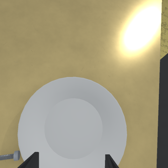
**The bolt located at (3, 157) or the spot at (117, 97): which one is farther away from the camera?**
spot at (117, 97)

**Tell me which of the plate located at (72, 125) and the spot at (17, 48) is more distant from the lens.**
spot at (17, 48)

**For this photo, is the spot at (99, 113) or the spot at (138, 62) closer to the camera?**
spot at (99, 113)

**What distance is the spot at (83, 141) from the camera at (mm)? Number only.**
258

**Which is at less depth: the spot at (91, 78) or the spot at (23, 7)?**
spot at (91, 78)

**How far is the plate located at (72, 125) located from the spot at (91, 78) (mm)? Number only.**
115

